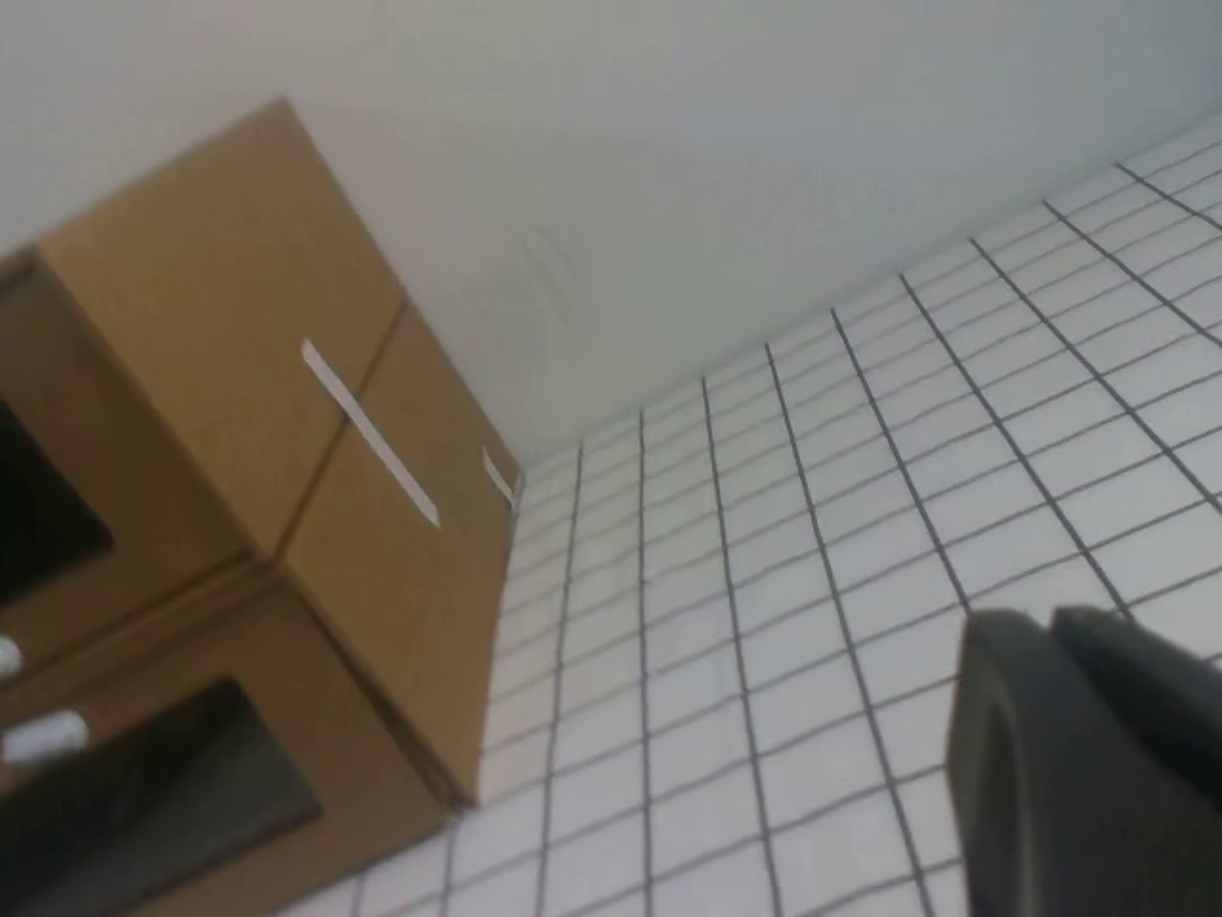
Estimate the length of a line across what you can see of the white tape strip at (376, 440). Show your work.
Real size ≈ 12.1 cm
Edges: (304, 346), (440, 524)
Apparent size = sqrt((440 - 304)^2 + (524 - 346)^2) = 224 px
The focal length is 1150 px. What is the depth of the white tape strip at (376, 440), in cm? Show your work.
Distance from the camera = focal length * real size / apparent size = 1150 * 12.1 / 224 = 62.1 cm
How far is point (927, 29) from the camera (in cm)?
69.6
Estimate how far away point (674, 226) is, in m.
0.751
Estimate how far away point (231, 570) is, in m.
0.454
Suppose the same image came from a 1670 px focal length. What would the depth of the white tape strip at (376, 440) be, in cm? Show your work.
Distance from the camera = focal length * real size / apparent size = 1670 * 12.1 / 224 = 90.2 cm
